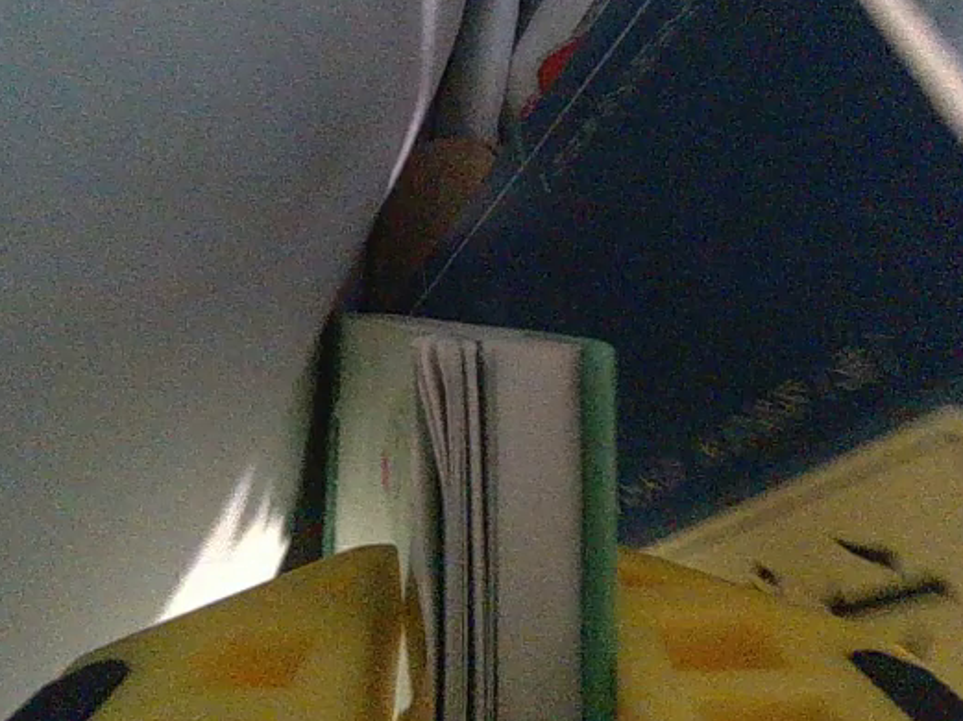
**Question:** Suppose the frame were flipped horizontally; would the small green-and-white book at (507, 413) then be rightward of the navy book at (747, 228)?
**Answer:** yes

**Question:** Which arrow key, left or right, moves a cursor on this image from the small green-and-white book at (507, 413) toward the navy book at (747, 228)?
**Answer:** right

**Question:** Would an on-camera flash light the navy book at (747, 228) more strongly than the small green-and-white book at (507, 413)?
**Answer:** no

